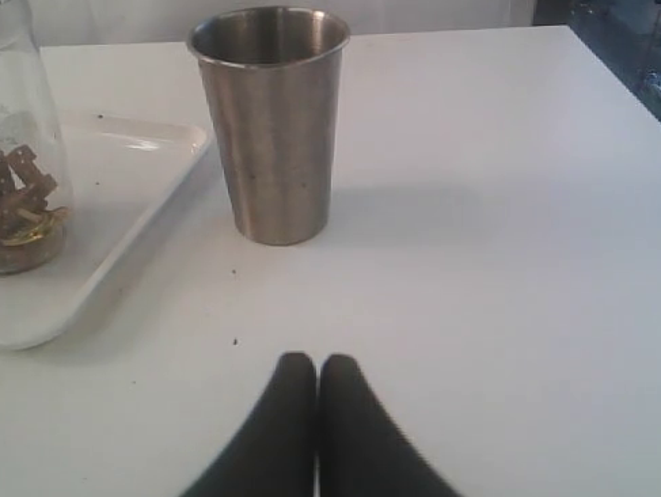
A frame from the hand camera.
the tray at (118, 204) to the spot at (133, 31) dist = 35.2 centimeters
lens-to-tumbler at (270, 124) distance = 34.8 centimeters
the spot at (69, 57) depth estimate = 68.4 centimeters
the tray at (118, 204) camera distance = 45.4 centimeters
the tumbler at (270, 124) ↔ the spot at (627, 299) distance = 21.5 centimeters
